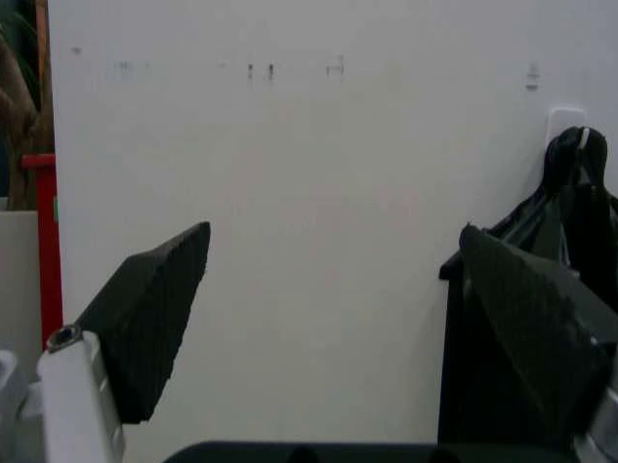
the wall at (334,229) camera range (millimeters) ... 469
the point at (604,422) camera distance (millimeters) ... 69
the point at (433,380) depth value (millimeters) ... 484
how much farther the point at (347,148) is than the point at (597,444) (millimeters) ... 387
